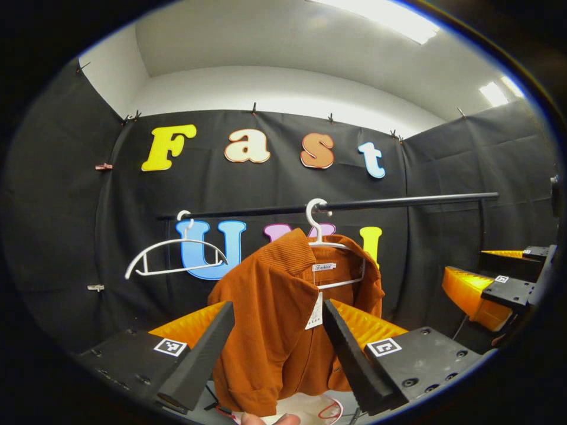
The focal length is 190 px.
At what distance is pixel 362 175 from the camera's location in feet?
3.657

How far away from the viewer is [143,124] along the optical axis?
32.94 inches

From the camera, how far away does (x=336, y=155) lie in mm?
1100

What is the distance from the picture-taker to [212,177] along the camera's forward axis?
0.909 metres

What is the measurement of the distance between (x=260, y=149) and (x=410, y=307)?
1.490 m

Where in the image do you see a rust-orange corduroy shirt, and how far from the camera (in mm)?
(273, 319), 294 mm

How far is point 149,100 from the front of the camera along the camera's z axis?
46.97 inches

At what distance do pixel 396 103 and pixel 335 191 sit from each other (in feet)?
6.710

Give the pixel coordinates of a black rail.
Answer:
[403, 202]

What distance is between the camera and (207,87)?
1358 millimetres

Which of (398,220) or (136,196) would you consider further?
(398,220)

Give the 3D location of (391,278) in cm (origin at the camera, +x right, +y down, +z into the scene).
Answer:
(69.8, 47.5, 99.9)

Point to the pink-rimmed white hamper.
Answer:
(323, 408)

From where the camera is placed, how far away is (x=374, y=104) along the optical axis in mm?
1628

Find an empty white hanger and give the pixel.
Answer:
(170,260)

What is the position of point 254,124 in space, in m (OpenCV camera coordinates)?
(-0.169, -0.602, 1.018)

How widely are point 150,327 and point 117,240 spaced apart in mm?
602

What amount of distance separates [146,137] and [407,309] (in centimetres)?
208.9

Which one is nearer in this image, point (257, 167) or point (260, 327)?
point (260, 327)

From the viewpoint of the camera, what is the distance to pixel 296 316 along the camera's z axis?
11.22 inches

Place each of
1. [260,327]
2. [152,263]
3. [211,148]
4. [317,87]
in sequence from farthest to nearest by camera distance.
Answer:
[317,87] → [211,148] → [152,263] → [260,327]
